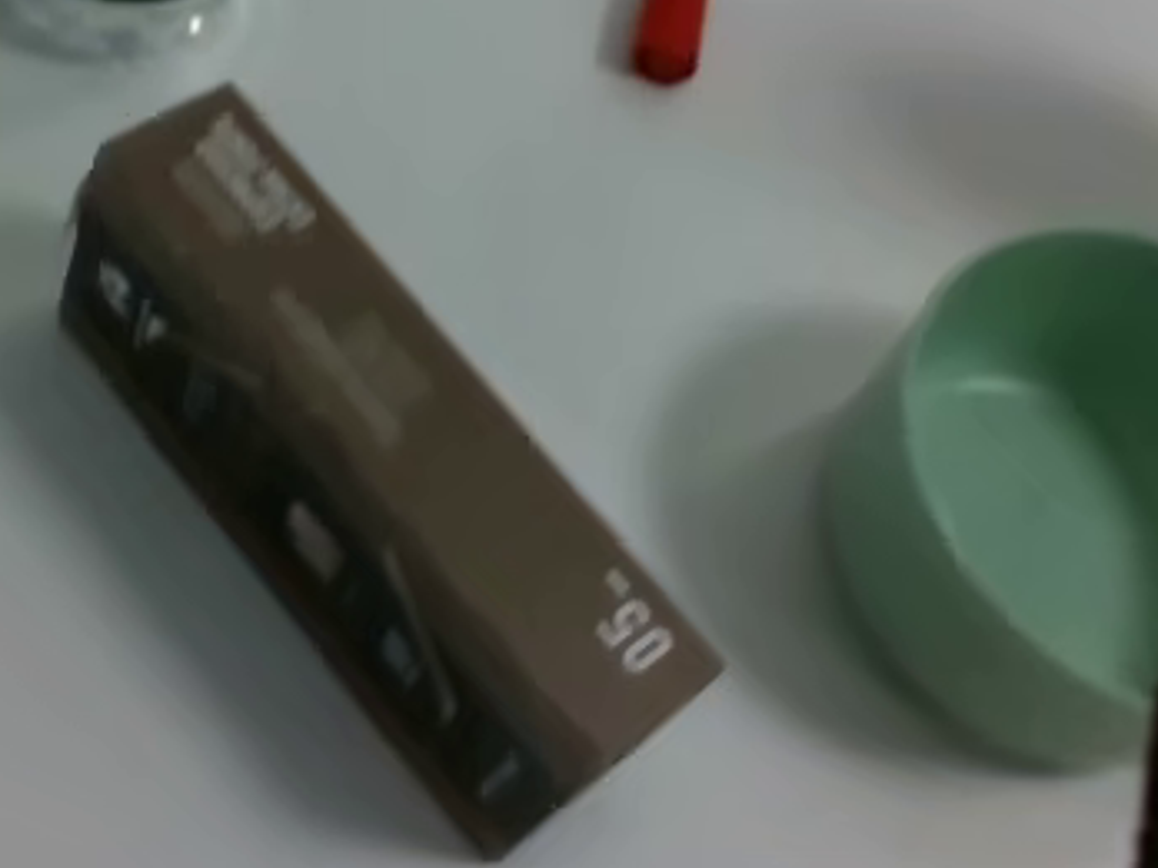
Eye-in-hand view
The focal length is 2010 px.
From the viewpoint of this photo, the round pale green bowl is 0.392 m away.
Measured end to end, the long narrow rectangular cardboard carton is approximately 0.148 m.
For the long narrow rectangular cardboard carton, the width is 0.059 m.
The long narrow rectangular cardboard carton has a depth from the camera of 0.365 m.
